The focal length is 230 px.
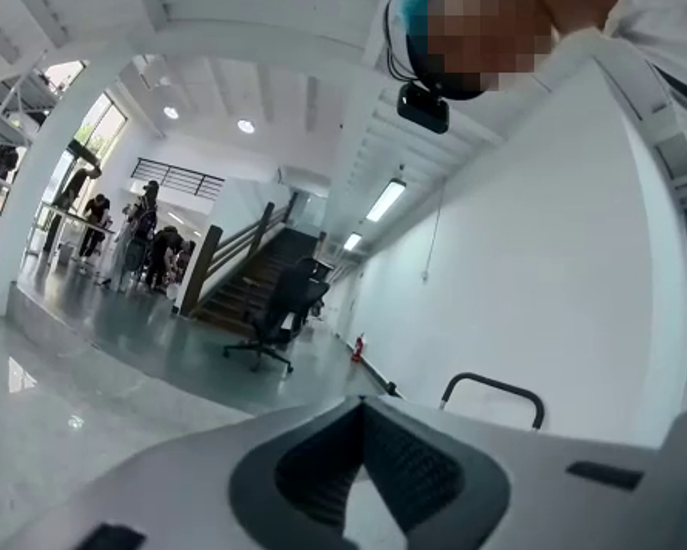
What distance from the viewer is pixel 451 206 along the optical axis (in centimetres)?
224.8

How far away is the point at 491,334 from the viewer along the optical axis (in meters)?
1.239

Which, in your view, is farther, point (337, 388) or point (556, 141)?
point (337, 388)

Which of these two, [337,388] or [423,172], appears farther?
[423,172]

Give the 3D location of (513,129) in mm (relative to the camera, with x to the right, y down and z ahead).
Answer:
(1370, -1232, 1460)

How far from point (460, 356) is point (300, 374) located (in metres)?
1.495

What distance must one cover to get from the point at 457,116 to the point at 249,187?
3362mm

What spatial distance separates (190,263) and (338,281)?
4.037 metres

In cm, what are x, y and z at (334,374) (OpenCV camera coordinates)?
(-11.6, 111.9, 249.4)

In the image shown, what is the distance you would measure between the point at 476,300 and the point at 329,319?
5.127 m

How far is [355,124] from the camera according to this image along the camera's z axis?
6.949ft

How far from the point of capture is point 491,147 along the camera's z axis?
1.742 meters

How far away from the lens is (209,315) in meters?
3.021

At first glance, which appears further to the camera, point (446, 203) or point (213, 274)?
point (213, 274)

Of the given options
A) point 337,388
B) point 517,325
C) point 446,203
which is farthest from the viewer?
point 446,203

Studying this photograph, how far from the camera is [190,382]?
123.9cm

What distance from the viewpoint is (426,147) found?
2219 mm

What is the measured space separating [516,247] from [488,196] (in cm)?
64.4

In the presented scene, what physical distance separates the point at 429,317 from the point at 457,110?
1.810 m

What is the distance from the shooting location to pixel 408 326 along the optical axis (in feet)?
8.025

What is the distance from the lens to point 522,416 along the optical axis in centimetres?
82.0

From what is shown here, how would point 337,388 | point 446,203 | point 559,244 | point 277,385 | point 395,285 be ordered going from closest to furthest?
point 559,244 → point 277,385 → point 337,388 → point 446,203 → point 395,285

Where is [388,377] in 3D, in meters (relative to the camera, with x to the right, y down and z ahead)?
(0.504, 1.189, 2.511)
